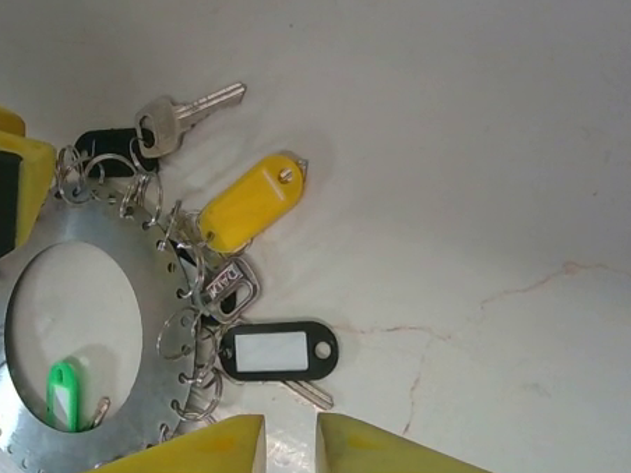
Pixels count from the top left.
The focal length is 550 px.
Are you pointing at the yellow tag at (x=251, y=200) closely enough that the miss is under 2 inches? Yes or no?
Yes.
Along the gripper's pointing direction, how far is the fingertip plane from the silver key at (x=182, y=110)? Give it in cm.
Still 16.3 centimeters.
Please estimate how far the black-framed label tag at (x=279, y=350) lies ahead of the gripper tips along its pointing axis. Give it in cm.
I'd say 10.0 centimeters.
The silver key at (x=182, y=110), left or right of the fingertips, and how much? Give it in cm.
4.6 centimeters to the left, approximately.
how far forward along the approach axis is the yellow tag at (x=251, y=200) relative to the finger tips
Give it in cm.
12.8 centimeters from the fingertips.
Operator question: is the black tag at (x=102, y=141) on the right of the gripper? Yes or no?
No.
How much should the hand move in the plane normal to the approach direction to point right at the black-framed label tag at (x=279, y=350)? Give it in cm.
The gripper should go 0.4 centimeters to the left and 5.7 centimeters down.
